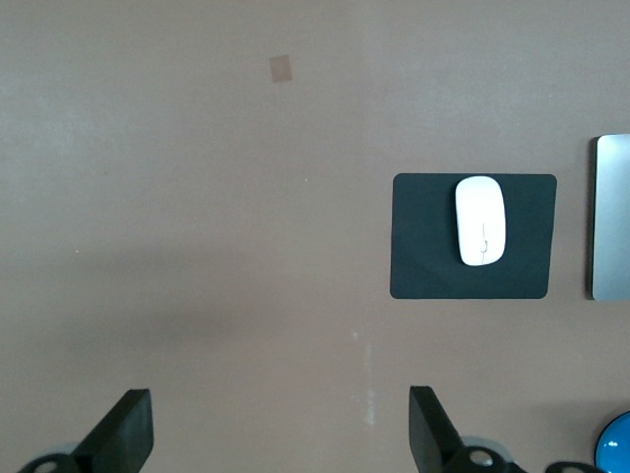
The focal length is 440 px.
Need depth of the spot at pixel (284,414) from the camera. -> 59.2 cm.
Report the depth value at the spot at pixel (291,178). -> 54.0 cm.
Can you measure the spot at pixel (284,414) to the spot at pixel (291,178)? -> 31.8 cm.
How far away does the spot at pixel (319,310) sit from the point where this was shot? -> 56.9 cm.
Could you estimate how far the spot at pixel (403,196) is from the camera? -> 54.6 cm.
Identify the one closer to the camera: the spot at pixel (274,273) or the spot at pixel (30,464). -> The spot at pixel (30,464).
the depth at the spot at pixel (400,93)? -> 52.5 cm.
